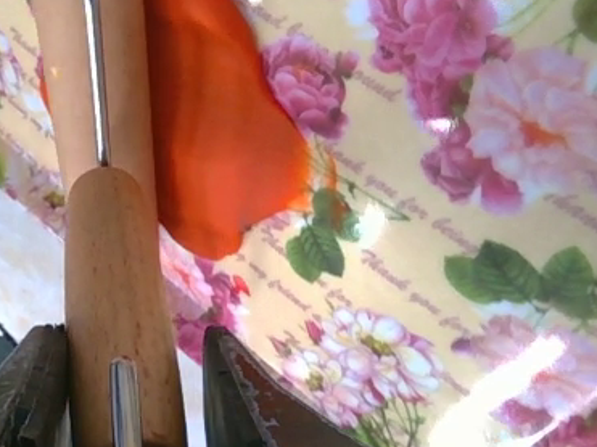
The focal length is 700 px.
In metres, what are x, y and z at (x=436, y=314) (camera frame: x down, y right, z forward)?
(0.025, 0.036, 0.198)

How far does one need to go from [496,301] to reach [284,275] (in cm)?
6.7

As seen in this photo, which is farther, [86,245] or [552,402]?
[552,402]

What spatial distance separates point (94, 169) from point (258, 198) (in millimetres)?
54

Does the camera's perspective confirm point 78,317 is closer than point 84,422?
No

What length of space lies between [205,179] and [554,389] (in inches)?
4.43

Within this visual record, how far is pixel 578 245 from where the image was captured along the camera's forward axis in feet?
0.544

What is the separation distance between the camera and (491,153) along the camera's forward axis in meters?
0.166

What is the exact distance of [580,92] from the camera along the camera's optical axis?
0.150 m

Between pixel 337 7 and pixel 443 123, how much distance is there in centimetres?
3.6

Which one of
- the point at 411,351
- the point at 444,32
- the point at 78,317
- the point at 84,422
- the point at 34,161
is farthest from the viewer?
the point at 34,161

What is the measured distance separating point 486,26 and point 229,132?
0.256ft

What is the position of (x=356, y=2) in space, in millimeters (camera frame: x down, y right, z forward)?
(-50, 12, 166)

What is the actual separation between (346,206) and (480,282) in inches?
1.54

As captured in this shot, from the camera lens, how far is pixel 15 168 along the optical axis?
28.9cm

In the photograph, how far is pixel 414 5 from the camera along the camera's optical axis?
0.159 meters

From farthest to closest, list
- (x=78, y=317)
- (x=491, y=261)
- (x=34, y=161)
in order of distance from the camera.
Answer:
(x=34, y=161), (x=491, y=261), (x=78, y=317)

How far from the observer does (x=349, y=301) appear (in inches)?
8.46

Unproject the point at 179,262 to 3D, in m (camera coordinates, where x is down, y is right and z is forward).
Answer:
(0.015, -0.045, 0.259)

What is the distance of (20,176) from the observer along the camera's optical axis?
288 mm

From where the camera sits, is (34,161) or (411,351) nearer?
(411,351)

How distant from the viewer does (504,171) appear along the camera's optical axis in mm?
166

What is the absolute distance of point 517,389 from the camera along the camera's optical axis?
19.6cm
